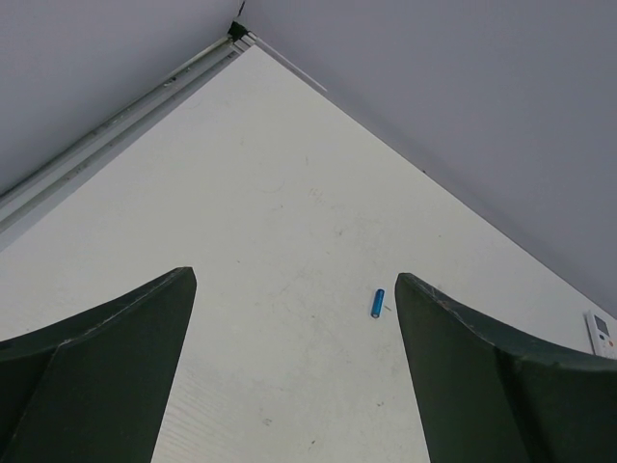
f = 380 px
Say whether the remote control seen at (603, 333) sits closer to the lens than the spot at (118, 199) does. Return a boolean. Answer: False
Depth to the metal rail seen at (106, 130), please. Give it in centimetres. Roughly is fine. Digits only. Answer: 46
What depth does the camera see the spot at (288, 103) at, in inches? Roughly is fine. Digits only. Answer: 26
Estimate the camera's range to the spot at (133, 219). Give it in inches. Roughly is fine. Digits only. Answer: 16
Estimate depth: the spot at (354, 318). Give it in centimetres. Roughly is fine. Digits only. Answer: 48
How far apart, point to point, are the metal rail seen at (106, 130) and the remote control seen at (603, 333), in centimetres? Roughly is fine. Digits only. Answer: 95
